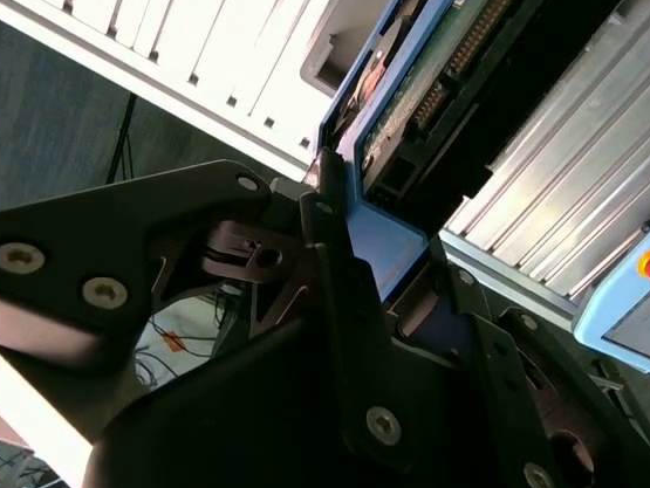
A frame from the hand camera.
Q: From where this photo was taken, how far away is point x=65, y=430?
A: 6.4 cm
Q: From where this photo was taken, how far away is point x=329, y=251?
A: 9.6 cm
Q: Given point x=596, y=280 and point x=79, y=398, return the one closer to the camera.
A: point x=79, y=398
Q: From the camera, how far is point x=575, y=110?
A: 42.4 cm
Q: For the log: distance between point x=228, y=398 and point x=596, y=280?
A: 56.0 cm
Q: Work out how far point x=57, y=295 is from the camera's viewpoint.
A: 6.6 cm
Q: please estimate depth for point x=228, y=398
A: 6.6 cm
